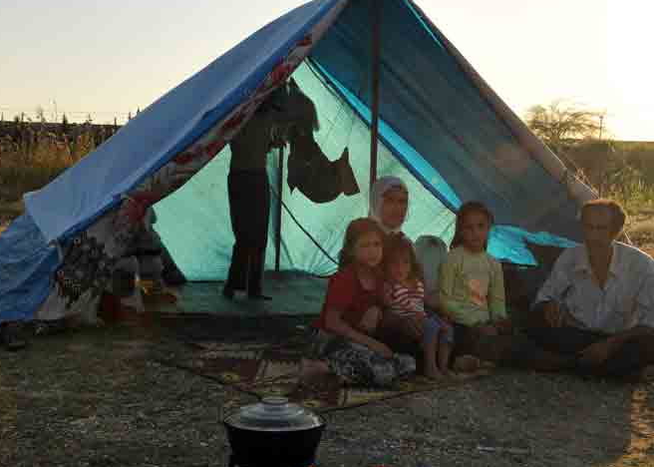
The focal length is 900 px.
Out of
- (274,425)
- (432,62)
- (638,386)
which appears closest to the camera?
(274,425)

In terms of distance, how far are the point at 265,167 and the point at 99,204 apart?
6.46 feet

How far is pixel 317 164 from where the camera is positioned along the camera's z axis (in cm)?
757

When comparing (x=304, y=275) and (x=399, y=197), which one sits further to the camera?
(x=304, y=275)

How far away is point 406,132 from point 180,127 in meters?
1.90

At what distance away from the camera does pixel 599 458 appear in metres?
3.43

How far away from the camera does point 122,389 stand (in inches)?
166

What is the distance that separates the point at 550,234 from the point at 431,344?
6.28 ft

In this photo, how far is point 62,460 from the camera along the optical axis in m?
3.22

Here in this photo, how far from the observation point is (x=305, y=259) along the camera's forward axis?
8.45m

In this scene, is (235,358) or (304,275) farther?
(304,275)

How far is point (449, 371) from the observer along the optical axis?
470cm

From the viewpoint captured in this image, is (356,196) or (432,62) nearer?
(432,62)

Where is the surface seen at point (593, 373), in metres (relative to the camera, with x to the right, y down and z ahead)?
(1.40, 0.73, 4.75)

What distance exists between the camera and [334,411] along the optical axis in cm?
392

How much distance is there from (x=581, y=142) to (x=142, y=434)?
20.8m

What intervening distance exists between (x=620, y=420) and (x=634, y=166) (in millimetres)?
21066

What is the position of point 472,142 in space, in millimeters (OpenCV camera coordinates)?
(979, -616, 6114)

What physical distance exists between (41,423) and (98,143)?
12.3 m

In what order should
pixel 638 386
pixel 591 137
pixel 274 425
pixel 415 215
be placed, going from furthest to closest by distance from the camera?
pixel 591 137, pixel 415 215, pixel 638 386, pixel 274 425

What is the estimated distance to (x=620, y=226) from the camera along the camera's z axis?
4.85 m

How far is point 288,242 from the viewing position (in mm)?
8404

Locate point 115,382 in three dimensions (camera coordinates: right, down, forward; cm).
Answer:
(-102, 72, 436)
